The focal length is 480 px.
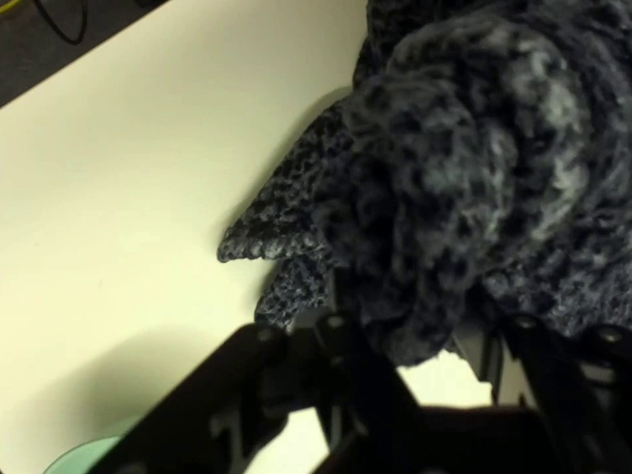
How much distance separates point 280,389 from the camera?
0.12 meters

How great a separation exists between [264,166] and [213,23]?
11.1 centimetres

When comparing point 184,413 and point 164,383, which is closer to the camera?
point 184,413

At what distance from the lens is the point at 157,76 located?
368 mm

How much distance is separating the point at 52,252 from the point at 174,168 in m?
0.13

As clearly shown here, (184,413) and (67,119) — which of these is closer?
(184,413)

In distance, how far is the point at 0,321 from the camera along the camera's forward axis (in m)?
0.41

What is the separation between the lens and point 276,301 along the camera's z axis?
0.38m

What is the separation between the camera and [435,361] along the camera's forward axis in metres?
0.43

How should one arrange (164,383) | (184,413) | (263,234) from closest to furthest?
(184,413) < (263,234) < (164,383)

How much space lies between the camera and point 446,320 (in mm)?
147

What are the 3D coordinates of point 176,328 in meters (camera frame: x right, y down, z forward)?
(-0.121, 0.080, 0.418)

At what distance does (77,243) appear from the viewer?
0.40m

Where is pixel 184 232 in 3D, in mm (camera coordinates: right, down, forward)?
(-109, -4, 397)

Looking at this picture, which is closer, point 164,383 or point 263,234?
point 263,234

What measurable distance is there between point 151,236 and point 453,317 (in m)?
0.31

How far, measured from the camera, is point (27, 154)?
383 mm

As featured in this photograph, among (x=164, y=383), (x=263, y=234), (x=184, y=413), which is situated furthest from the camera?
(x=164, y=383)

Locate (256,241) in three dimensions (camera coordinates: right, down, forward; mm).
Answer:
(-44, 3, 356)

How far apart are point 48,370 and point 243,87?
0.988ft

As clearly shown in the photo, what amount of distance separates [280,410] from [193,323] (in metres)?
0.32

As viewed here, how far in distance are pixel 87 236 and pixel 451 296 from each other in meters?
0.34

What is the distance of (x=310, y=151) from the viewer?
34.3 centimetres
